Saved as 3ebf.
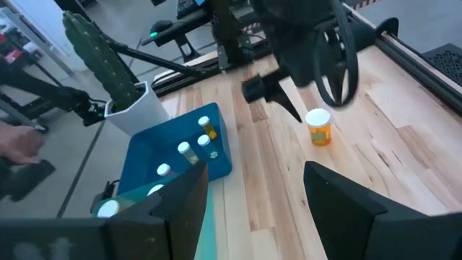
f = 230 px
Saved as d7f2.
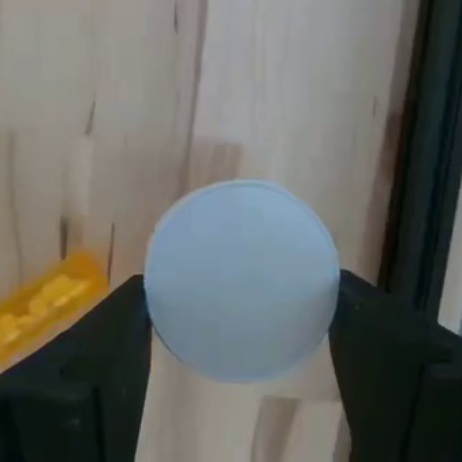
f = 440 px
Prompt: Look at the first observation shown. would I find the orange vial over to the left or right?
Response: right

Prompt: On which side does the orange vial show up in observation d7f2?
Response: left

